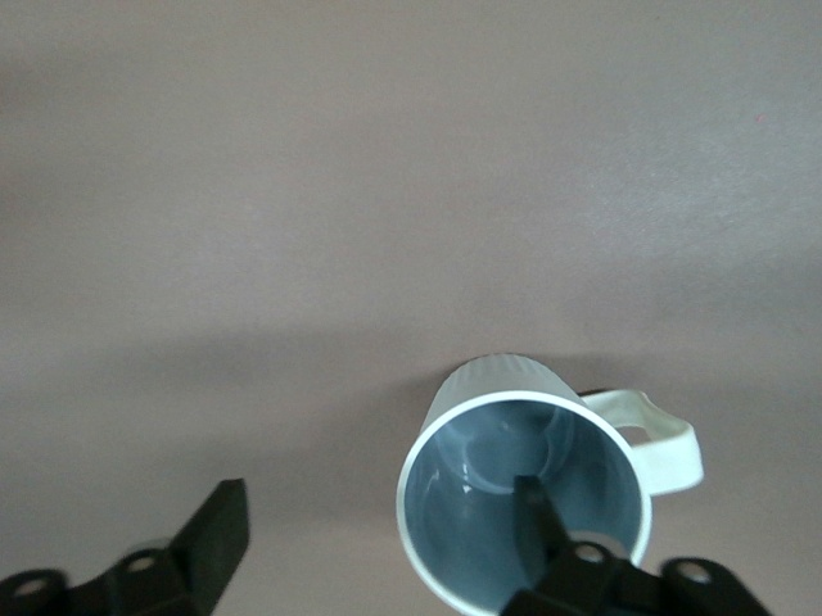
| fingers to the cup forward along the gripper's pointing direction | 7.9cm. |
| the cup offset left or right of the jaws | 5.6cm right. |
